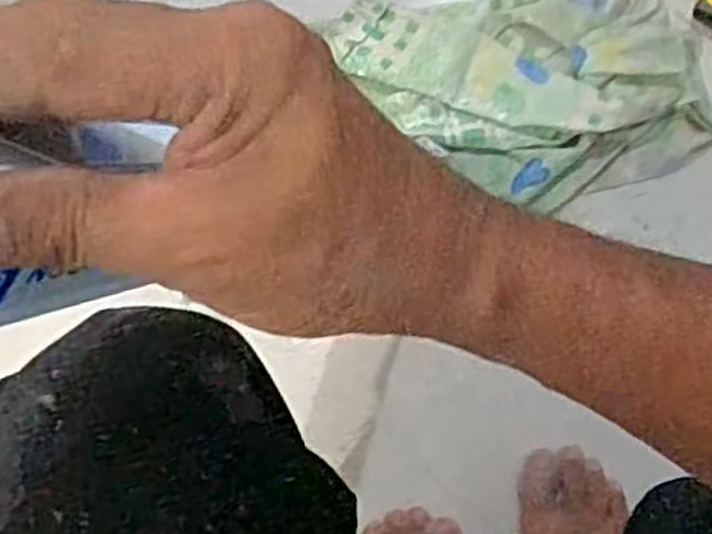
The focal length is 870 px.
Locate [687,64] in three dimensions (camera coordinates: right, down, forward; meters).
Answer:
(0.302, -0.185, 0.750)

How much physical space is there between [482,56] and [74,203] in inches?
24.36

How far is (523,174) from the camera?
2.554ft

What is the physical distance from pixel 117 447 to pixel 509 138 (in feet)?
1.52

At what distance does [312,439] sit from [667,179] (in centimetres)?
38.8

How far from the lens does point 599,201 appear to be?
30.01 inches

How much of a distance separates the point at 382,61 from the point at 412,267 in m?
0.58

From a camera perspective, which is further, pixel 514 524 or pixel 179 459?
pixel 514 524

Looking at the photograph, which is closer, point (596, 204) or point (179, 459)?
point (179, 459)

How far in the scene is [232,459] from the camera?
456 mm

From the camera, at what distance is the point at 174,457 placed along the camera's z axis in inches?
17.65

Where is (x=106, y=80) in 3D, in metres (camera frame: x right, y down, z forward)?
(-0.058, -0.045, 0.211)

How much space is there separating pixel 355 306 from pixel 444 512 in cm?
55.9

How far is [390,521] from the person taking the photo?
73.1cm

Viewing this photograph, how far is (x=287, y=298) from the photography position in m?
0.23

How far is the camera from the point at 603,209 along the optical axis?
0.76m

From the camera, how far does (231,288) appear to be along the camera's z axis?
221mm

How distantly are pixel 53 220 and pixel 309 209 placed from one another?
0.06 m

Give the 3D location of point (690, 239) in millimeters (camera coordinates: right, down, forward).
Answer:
(301, -24, 752)

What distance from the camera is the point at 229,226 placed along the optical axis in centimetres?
21.5

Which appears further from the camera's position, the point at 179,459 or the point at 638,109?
the point at 638,109
